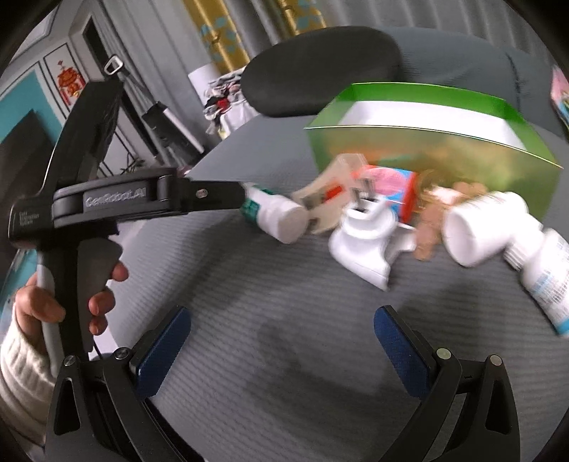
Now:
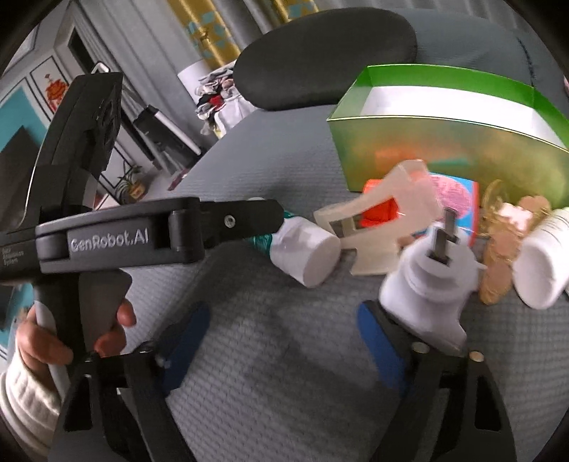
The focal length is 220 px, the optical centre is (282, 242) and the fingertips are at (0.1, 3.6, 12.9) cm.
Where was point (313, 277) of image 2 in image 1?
[286, 236]
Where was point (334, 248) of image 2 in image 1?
[301, 216]
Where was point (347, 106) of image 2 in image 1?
[325, 117]
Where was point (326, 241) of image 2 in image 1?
[294, 209]
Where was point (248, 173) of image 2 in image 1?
[241, 169]
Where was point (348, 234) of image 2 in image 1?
[313, 207]
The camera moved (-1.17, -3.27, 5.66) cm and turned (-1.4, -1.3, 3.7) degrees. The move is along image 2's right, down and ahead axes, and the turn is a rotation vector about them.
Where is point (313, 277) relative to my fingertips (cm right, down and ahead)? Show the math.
Match in image 1: (286, 236)
Lens distortion: small
Without the rotation = (286, 236) rotated by (1.4, 1.3, -3.7) degrees = (290, 230)
Shift in y = 230 − 277 = -47 px
Pixels from centre = 230 − 242 = -12 px
Depth = (focal length × move down − pixels from centre × move ahead) ÷ shift = (220 × (-3.27) − (-12) × 5.66) ÷ (-47) = (-719.4 − (-67.92)) ÷ (-47) = -651.48 ÷ (-47) = 13.9 cm
Right of the camera = (x − centre x) × depth ÷ focal length = (313 − 282) × 13.9 ÷ 220 = 2.0 cm
Down from the camera = (y − centre y) × depth ÷ focal length = (277 − 242) × 13.9 ÷ 220 = 2.2 cm
Offset = (right, down, depth) − fingertips = (2.0, 2.2, 13.9) − (0.1, 3.6, 12.9) = (1.9, -1.4, 1.0) cm
Would the fingertips close on that exact spot? maybe
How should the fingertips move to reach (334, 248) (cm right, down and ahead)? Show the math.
Match in image 1: (301, 216)
Lens distortion: small
Without the rotation = (301, 216) rotated by (1.4, 1.3, -3.7) degrees = (304, 209)
Shift in y = 209 − 248 = -39 px
Pixels from centre = 209 − 242 = -33 px
Depth = (focal length × move down − pixels from centre × move ahead) ÷ shift = (220 × (-3.27) − (-33) × 5.66) ÷ (-39) = (-719.4 − (-186.78)) ÷ (-39) = -532.62 ÷ (-39) = 13.7 cm
Right of the camera = (x − centre x) × depth ÷ focal length = (334 − 282) × 13.7 ÷ 220 = 3.2 cm
Down from the camera = (y − centre y) × depth ÷ focal length = (248 − 242) × 13.7 ÷ 220 = 0.4 cm
Offset = (right, down, depth) − fingertips = (3.2, 0.4, 13.7) − (0.1, 3.6, 12.9) = (3.1, -3.2, 0.8) cm
Would the fingertips close on that exact spot? no
